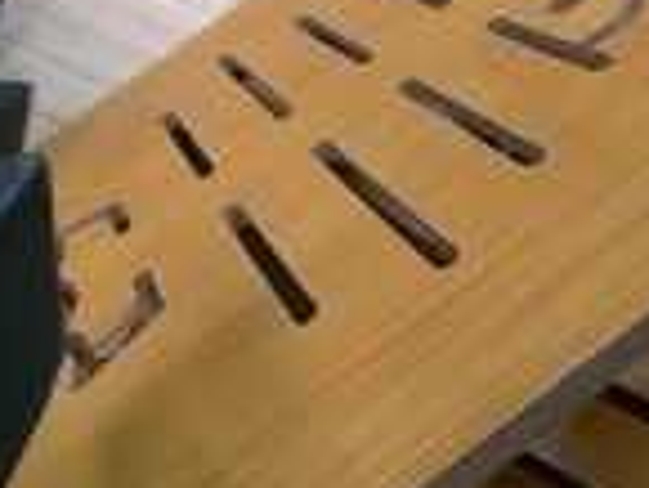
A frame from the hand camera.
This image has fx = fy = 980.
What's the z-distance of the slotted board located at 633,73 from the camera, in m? Close to 0.097 m.
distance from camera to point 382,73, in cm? 13.3 cm.
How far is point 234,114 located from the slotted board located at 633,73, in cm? About 7.4 cm apart.
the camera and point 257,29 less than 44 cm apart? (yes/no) Yes
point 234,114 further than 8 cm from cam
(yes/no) Yes
